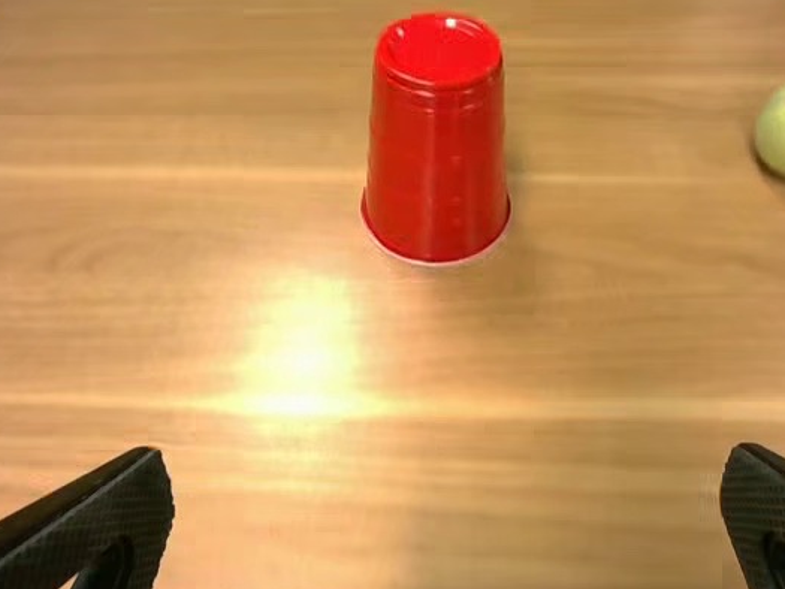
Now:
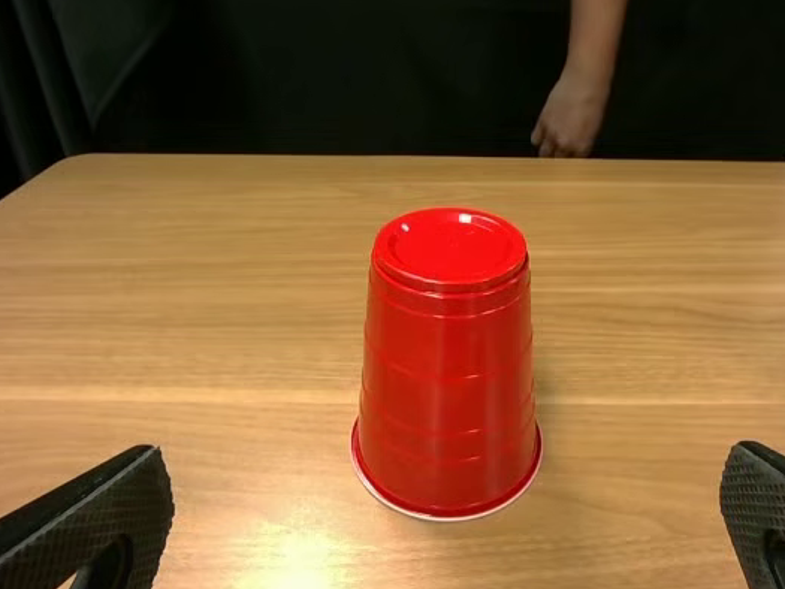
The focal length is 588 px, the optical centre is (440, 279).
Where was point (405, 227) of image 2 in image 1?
[401, 32]
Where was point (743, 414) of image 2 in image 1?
[675, 190]
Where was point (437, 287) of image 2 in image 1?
[428, 87]
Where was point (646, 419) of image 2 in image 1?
[598, 193]
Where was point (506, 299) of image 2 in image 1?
[483, 96]
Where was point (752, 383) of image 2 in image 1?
[692, 165]
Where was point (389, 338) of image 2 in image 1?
[390, 127]
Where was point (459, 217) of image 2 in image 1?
[446, 22]
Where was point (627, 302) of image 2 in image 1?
[599, 91]
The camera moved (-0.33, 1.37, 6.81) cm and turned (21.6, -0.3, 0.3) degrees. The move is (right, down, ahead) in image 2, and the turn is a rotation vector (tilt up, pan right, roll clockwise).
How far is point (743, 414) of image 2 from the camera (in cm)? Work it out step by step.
Same point in image 1: (675, 190)
Lens distortion: small
With the camera's turn undone = (675, 190) rotated by (-21.6, 0.3, -0.3) degrees = (682, 413)
Parallax in x = 682 - 743 = -61 px
Pixels from centre = 682 - 440 = 242 px
Depth = (focal length * move right - pixels from centre * move ahead) / parallax = (588 * (-0.33) - 242 * 6.81) / (-61) = (-194.04 - 1648.02) / (-61) = -1842.06 / (-61) = 30.2 cm
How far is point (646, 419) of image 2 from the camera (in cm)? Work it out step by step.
Same point in image 1: (598, 193)
Lens distortion: small
With the camera's turn undone = (598, 193) rotated by (-21.6, 0.3, -0.3) degrees = (604, 417)
Parallax in x = 604 - 646 = -42 px
Pixels from centre = 604 - 440 = 164 px
Depth = (focal length * move right - pixels from centre * move ahead) / parallax = (588 * (-0.33) - 164 * 6.81) / (-42) = (-194.04 - 1116.84) / (-42) = -1310.88 / (-42) = 31.2 cm
